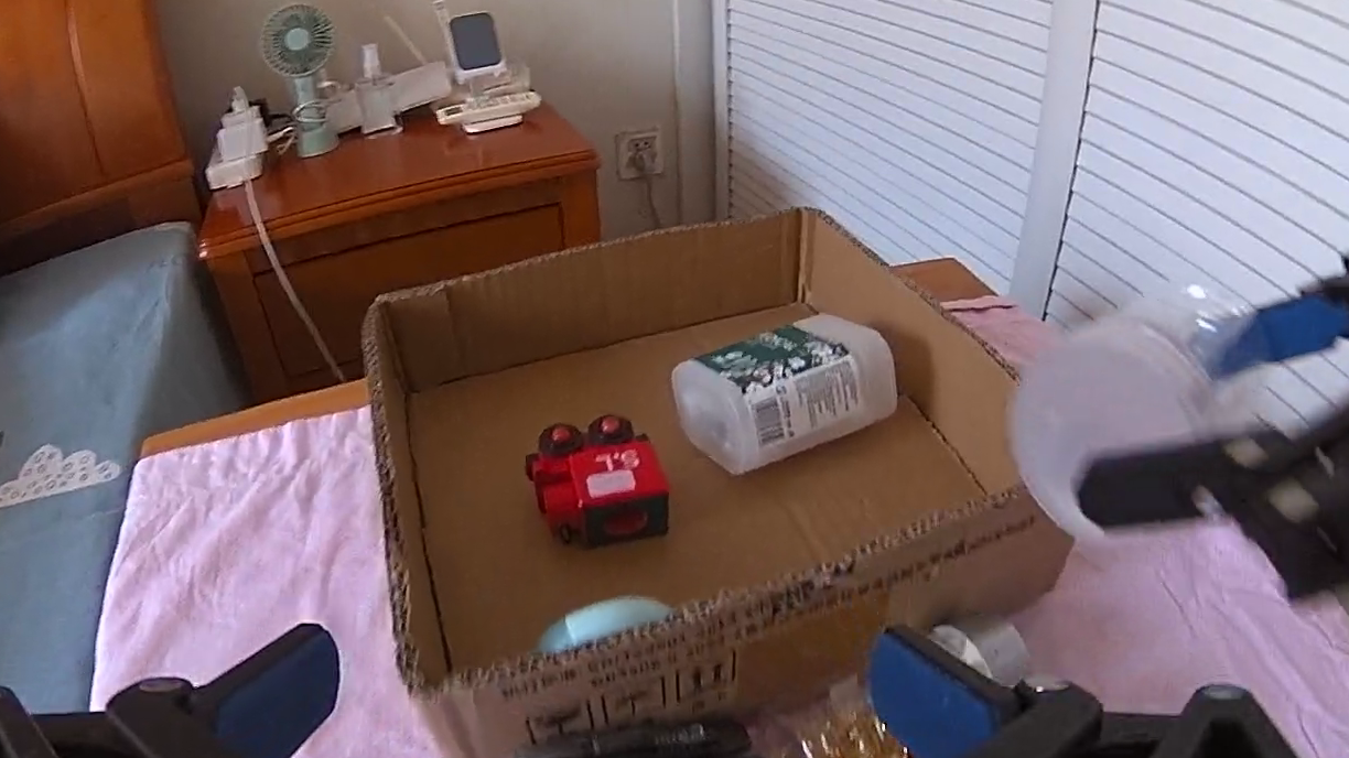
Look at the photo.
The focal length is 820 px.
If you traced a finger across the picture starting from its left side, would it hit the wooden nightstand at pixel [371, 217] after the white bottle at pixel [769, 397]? No.
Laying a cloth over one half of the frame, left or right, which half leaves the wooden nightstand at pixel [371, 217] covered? Left.
